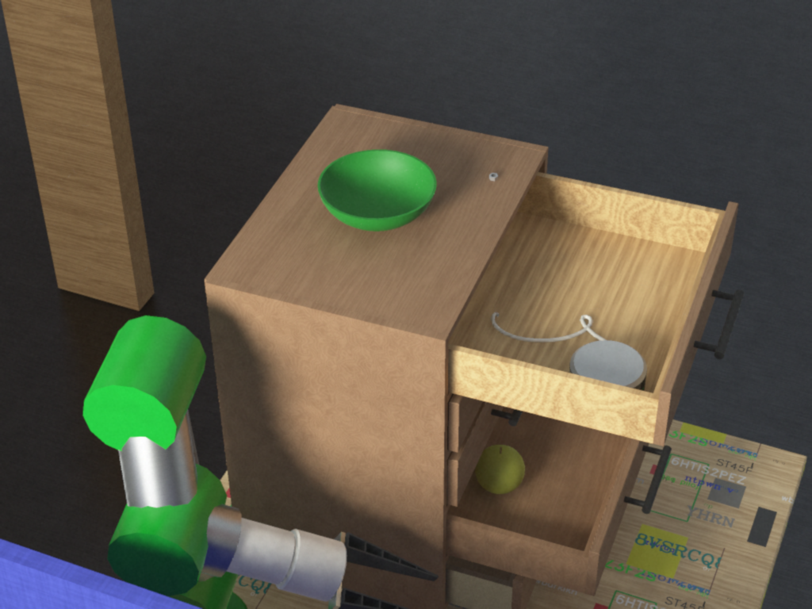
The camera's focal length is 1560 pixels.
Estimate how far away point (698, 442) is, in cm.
222.0
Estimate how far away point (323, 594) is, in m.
1.75
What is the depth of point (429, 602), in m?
1.98
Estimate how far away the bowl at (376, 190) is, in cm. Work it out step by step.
True size ≈ 13.7 cm
Endpoints: (318, 190), (434, 190)
Size in pixels = 434 - 318 = 116 px
Depth = focal length · true size / size in pixels = 1560 · 13.7 / 116 = 184.2 cm
